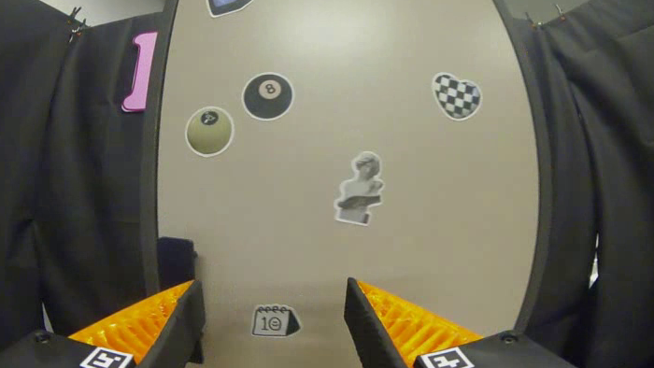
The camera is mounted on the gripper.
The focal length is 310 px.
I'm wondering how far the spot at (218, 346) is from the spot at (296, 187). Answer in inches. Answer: 7.6
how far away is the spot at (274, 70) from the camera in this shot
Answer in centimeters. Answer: 24.0
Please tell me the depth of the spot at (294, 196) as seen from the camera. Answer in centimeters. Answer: 24.0
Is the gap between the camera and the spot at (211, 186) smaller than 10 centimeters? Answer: Nope
